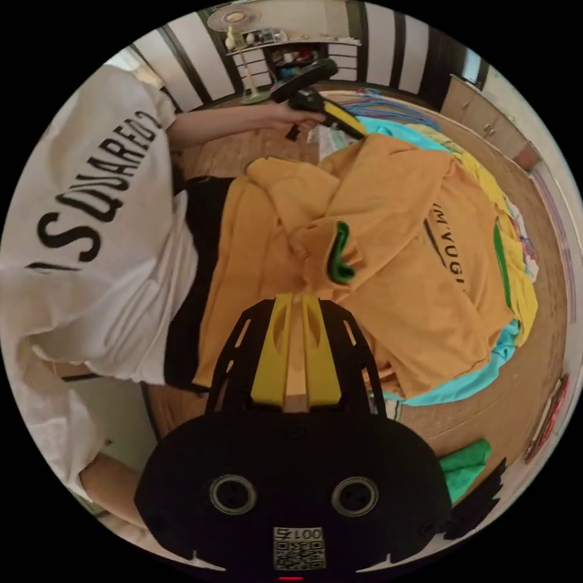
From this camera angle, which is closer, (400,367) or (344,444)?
(344,444)

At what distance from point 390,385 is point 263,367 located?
0.239m

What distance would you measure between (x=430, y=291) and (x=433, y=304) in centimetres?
2.0

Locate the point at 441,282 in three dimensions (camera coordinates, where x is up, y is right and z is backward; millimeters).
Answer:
(22, 239, -213)

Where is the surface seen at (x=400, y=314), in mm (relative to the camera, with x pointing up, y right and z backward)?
(-25, 151, -213)

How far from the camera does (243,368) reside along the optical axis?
69 millimetres

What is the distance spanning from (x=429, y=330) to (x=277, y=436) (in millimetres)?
264

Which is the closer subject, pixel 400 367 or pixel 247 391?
pixel 247 391

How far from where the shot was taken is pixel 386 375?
214mm

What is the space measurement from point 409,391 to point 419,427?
171 mm

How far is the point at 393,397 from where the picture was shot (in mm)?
231

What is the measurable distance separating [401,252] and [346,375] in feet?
0.784

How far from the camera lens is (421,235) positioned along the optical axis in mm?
231

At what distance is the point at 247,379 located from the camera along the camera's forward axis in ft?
0.213

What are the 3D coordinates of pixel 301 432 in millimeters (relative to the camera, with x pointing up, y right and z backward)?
(-42, 2, -43)

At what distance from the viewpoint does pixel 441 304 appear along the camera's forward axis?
207 mm

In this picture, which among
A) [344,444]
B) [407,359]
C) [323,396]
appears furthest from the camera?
[407,359]

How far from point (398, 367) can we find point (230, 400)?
23.7 cm

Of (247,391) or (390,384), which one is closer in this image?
(247,391)

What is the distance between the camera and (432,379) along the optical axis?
0.185 m

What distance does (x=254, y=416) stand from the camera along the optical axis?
0.048 meters

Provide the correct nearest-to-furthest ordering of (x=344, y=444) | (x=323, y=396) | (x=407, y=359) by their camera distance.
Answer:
1. (x=344, y=444)
2. (x=323, y=396)
3. (x=407, y=359)

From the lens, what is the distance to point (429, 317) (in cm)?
20.7
